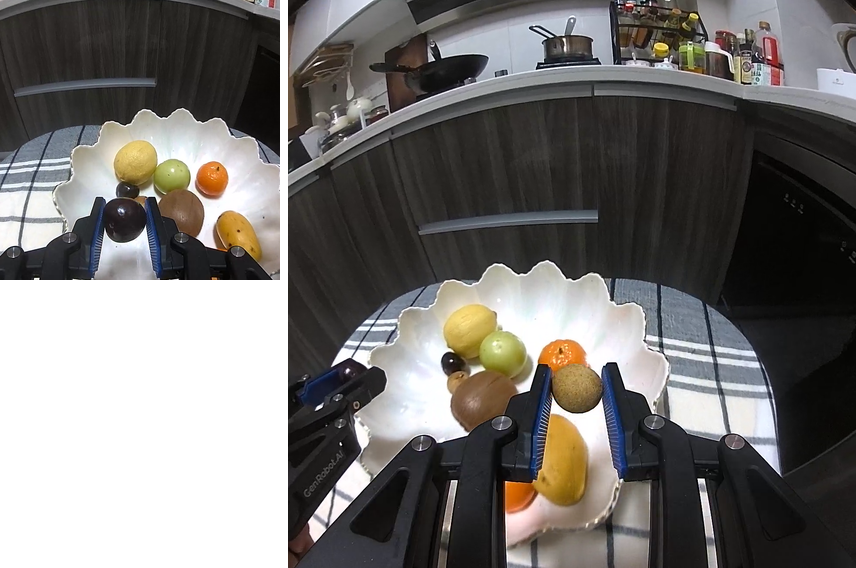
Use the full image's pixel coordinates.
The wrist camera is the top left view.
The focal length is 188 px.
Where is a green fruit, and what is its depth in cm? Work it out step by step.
Location: (172, 176)
Endpoints: (153, 179), (189, 172)
Apparent size = √((189 − 153)² + (179 − 172)²) = 37 px
Physical size ≈ 4.7 cm
Distance from the camera = focal length × physical size / apparent size = 188 × 4.7 / 37 = 23.9 cm
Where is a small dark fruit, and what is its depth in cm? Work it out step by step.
Location: (127, 191)
Endpoints: (115, 189), (139, 191)
Apparent size = √((139 − 115)² + (191 − 189)²) = 24 px
Physical size ≈ 2.9 cm
Distance from the camera = focal length × physical size / apparent size = 188 × 2.9 / 24 = 22.7 cm
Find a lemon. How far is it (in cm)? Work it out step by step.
Location: (135, 162)
Endpoints: (128, 182), (143, 140)
Apparent size = √((143 − 128)² + (182 − 140)²) = 45 px
Physical size ≈ 5.8 cm
Distance from the camera = focal length × physical size / apparent size = 188 × 5.8 / 45 = 24.2 cm
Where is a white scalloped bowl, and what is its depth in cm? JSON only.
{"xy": [244, 143], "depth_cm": 24.3}
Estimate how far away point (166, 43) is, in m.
0.570
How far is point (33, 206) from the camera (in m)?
0.239
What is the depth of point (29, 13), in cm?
44.2
